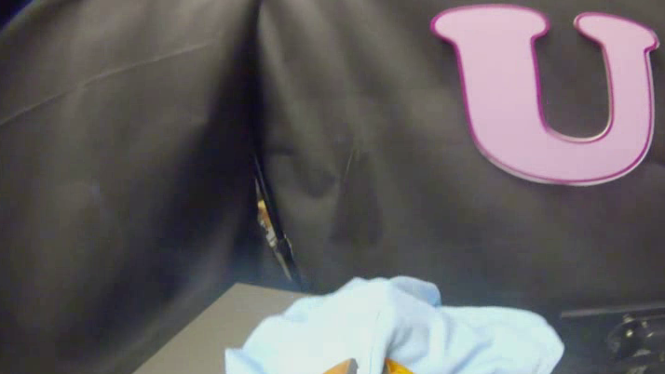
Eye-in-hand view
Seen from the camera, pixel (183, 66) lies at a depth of 32.6 cm.
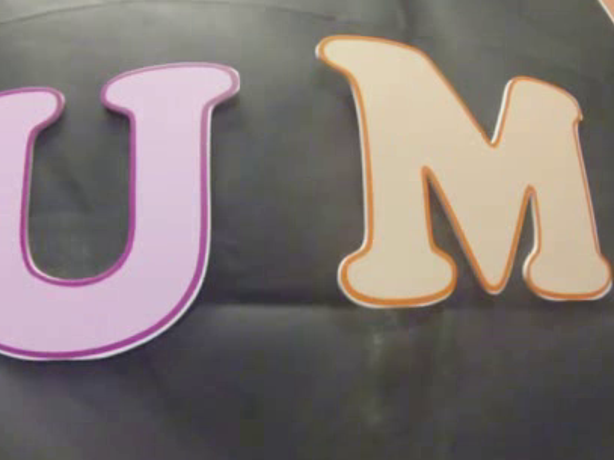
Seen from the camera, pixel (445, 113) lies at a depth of 48.8 cm.
